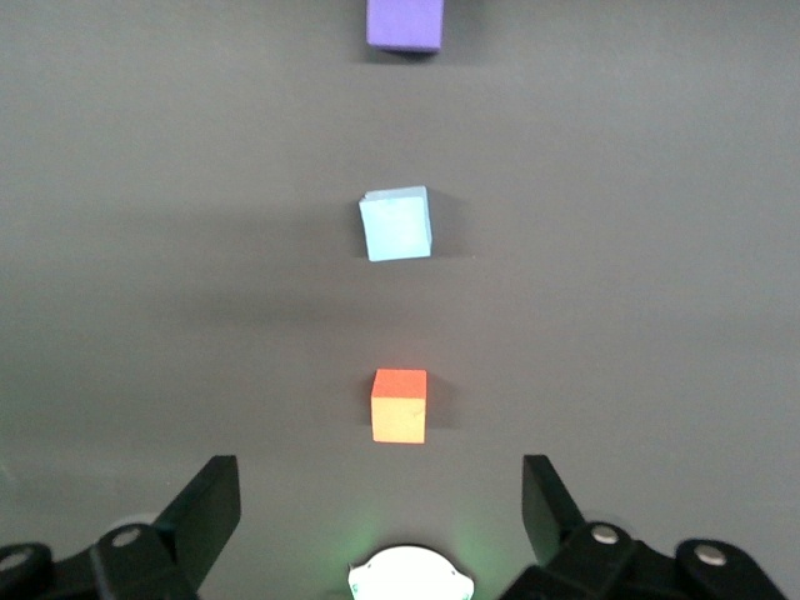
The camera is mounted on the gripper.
Along the gripper's pointing direction, the orange block at pixel 401,388 lies ahead of the fingertips by 0.397 metres.
The end effector reaches the sky-blue block at pixel 395,218 with its fingertips after moving 0.006 metres to the right, 0.105 metres up and 0.320 metres forward.
To center on the orange block at pixel 401,388, the arm must translate right.
